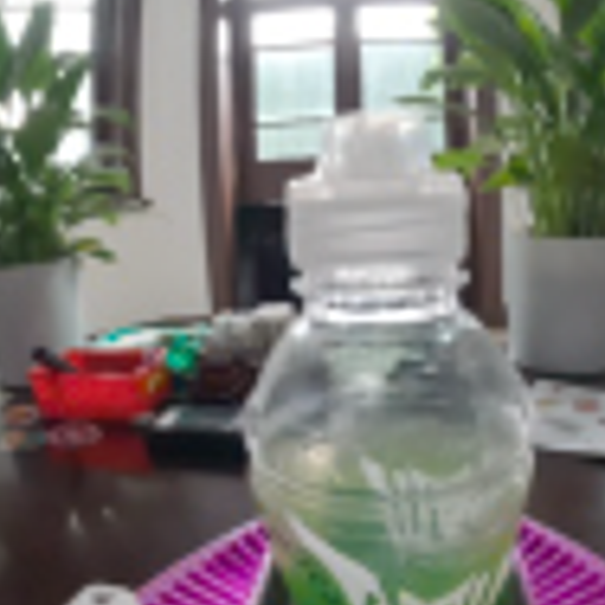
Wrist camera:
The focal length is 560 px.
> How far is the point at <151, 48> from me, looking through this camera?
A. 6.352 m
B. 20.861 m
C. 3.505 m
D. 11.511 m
C
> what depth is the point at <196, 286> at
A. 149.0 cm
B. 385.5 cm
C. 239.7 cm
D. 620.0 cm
B
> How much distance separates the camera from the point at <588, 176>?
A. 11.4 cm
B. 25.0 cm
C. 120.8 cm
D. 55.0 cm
D
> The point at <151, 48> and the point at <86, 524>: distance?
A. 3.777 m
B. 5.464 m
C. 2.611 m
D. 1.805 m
A
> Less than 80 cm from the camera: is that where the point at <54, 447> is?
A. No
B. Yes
B
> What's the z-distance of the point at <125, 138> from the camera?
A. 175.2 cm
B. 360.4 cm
B
